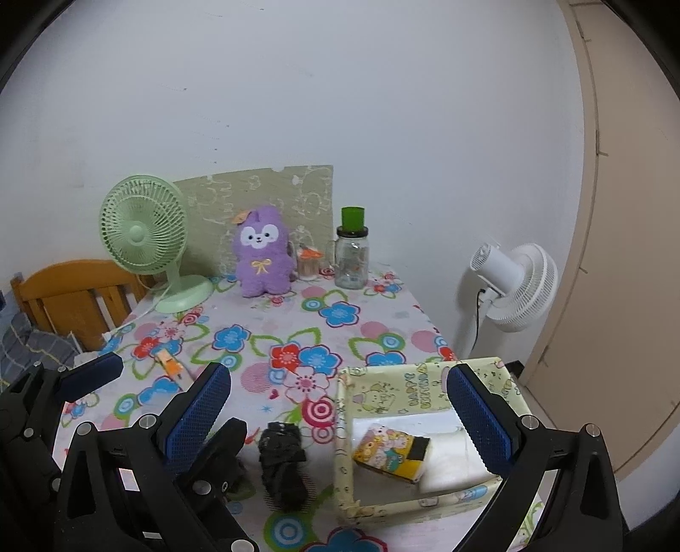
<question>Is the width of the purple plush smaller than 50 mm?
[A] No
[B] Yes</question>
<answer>A</answer>
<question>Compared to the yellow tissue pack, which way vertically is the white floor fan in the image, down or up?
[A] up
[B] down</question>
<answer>A</answer>
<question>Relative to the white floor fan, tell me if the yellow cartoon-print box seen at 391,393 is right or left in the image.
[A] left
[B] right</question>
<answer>A</answer>
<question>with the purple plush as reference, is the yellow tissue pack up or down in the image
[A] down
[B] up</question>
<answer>A</answer>
